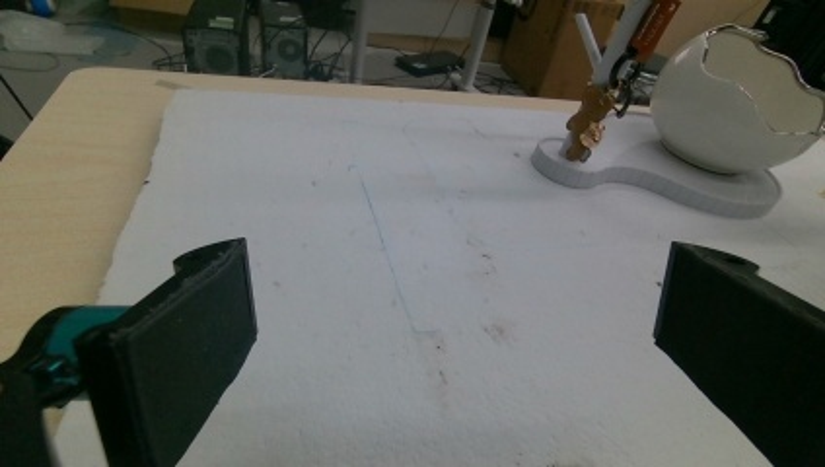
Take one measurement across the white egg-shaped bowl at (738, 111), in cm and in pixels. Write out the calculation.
Actual size ≈ 12.5 cm
Opposite edges: (679, 51), (783, 161)
Apparent size = √((783 - 679)² + (161 - 51)²) = 151 px
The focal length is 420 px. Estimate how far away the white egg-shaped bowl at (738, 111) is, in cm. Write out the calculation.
Distance = focal length × actual size / apparent size = 420 × 12.5 / 151 = 34.8 cm
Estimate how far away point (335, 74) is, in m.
1.949
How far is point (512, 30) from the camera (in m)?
2.505
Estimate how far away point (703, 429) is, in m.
0.192
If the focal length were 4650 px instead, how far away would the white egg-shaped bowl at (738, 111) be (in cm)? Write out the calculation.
Distance = focal length × actual size / apparent size = 4650 × 12.5 / 151 = 384.9 cm
